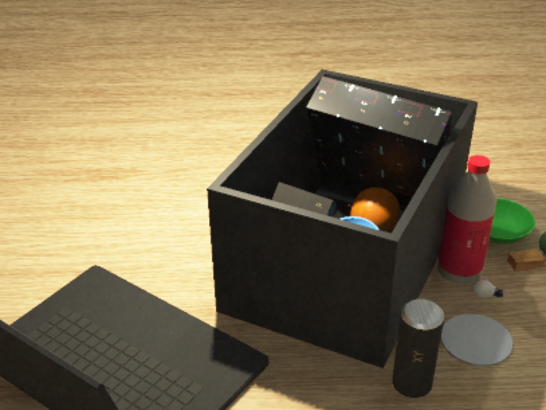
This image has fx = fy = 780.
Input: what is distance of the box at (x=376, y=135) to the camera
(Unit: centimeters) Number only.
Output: 113.0
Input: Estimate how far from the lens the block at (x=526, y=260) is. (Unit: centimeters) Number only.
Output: 120.2
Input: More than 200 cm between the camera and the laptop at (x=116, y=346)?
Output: no
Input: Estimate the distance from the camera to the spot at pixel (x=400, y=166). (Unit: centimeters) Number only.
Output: 117.3
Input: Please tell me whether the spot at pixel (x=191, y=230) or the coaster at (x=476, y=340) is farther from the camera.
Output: spot at pixel (x=191, y=230)
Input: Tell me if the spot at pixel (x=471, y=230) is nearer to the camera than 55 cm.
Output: no
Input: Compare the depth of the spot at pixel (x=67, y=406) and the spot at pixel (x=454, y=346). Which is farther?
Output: spot at pixel (x=454, y=346)
